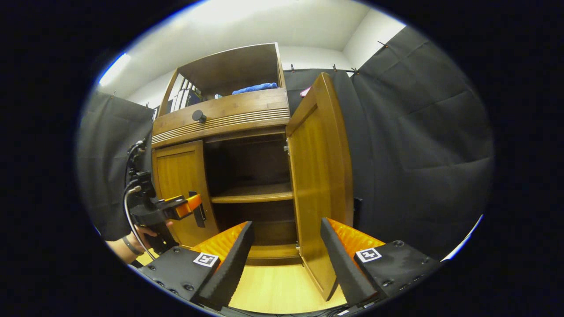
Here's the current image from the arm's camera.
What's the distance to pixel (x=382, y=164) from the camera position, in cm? It's about 79.5cm away.
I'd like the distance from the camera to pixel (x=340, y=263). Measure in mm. Depth: 65mm.
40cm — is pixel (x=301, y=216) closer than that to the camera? yes
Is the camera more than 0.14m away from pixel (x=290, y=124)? yes
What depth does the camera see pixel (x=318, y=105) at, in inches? Looks like 5.6in.
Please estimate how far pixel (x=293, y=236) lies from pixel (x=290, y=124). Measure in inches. Around 23.4in.
